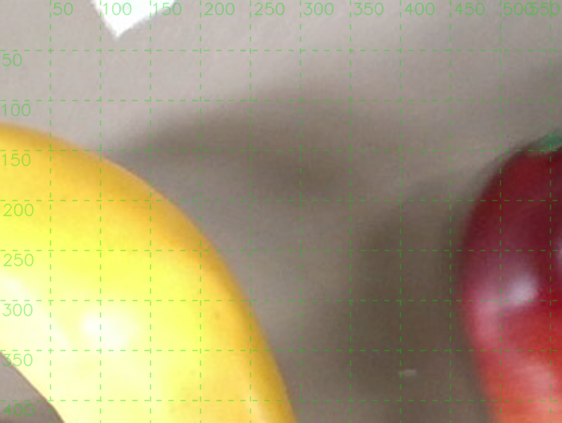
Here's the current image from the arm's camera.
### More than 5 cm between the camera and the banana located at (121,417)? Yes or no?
Yes

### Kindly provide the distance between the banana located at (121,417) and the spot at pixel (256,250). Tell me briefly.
Roughly 16.7 cm.

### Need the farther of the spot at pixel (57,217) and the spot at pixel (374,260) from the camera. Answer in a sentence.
The spot at pixel (374,260) lies farther out.

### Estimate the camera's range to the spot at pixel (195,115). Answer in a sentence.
The depth is 27.4 cm.

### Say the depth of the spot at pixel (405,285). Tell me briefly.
Close to 28.2 cm.

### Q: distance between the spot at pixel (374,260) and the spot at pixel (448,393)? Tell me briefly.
Straight line: 6.0 cm.

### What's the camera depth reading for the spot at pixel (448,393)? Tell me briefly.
Maybe 29.1 cm.

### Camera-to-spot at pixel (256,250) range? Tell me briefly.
Roughly 28.3 cm from the viewpoint.

